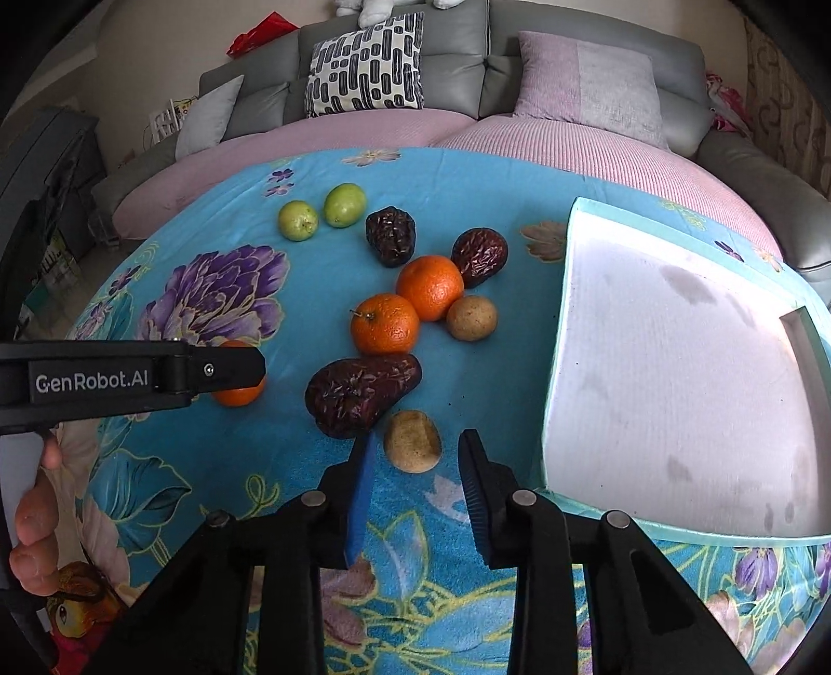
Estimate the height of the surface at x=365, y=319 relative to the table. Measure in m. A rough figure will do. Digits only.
0.02
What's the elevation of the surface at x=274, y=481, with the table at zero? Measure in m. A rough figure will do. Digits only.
0.00
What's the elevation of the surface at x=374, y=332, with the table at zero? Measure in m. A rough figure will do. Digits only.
0.02
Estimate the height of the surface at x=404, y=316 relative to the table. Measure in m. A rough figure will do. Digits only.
0.02
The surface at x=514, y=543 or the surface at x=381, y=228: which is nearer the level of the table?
surface at x=381, y=228
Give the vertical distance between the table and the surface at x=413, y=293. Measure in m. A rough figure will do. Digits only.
0.02
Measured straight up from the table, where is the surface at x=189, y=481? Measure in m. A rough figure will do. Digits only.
0.00
